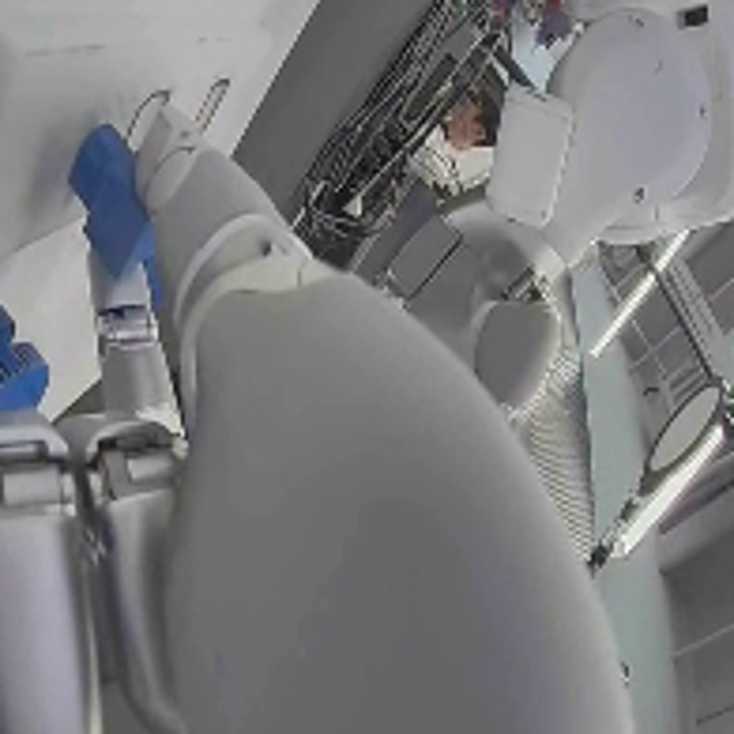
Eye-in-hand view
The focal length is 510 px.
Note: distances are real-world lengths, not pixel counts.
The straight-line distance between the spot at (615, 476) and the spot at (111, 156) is 136.0 in.
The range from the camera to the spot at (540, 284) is 11.1 in.
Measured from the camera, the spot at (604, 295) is 180.0 in away.
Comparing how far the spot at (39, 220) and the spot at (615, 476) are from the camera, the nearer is the spot at (39, 220).
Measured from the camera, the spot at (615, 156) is 8.8 in away.
